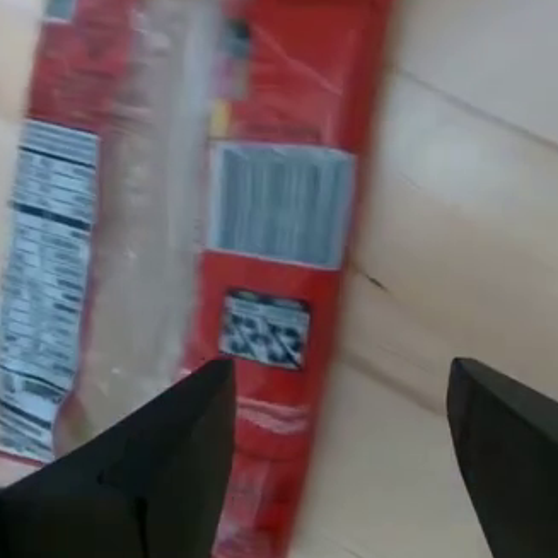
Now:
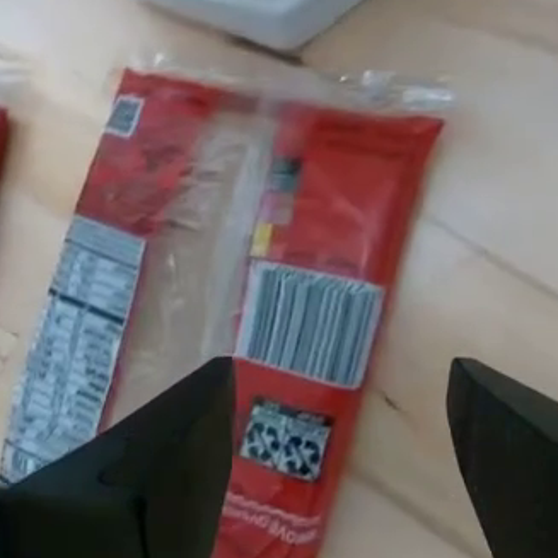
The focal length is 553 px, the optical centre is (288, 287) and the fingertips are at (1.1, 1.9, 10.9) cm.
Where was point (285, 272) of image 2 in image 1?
[248, 151]
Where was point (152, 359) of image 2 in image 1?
[122, 263]
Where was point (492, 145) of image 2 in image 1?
out of view
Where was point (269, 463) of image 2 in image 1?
[250, 355]
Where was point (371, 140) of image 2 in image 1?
out of view
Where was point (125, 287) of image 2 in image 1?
[85, 189]
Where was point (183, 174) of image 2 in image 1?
[128, 57]
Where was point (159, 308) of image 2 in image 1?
[122, 207]
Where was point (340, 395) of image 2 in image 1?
[318, 276]
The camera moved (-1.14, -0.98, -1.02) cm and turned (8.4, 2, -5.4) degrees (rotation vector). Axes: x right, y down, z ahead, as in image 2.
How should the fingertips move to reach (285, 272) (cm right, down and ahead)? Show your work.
Match in image 1: (248, 151)
Lens distortion: small
Without the rotation = (248, 151) rotated by (-8.4, -2, 5.4) degrees = (239, 230)
Parallax in x = 239 − 285 = -46 px
Pixels from centre = 239 − 288 = -49 px
Depth = (focal length × move right − pixels from centre × move ahead) ÷ parallax = (553 × (-1.14) − (-49) × (-1.02)) ÷ (-46) = (-630.42 − 49.98) ÷ (-46) = -680.4 ÷ (-46) = 14.8 cm
Right of the camera = (x − centre x) × depth ÷ focal length = (285 − 288) × 14.8 ÷ 553 = -0.1 cm
Down from the camera = (y − centre y) × depth ÷ focal length = (272 − 287) × 14.8 ÷ 553 = -0.4 cm
Offset = (right, down, depth) − fingertips = (-0.1, -0.4, 14.8) − (1.1, 1.9, 10.9) = (-1.2, -2.3, 3.9) cm
Between the fingers? no
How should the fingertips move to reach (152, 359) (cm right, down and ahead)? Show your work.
Match in image 1: (122, 263)
Lens distortion: small
Without the rotation = (122, 263) rotated by (-8.4, -2, 5.4) degrees = (100, 328)
Parallax in x = 100 − 152 = -52 px
Pixels from centre = 100 − 288 = -188 px
Depth = (focal length × move right − pixels from centre × move ahead) ÷ parallax = (553 × (-1.14) − (-188) × (-1.02)) ÷ (-52) = (-630.42 − 191.76) ÷ (-52) = -822.18 ÷ (-52) = 15.8 cm
Right of the camera = (x − centre x) × depth ÷ focal length = (152 − 288) × 15.8 ÷ 553 = -3.9 cm
Down from the camera = (y − centre y) × depth ÷ focal length = (359 − 287) × 15.8 ÷ 553 = 2.1 cm
Offset = (right, down, depth) − fingertips = (-3.9, 2.1, 15.8) − (1.1, 1.9, 10.9) = (-5.0, 0.2, 4.9) cm
Between the fingers? no
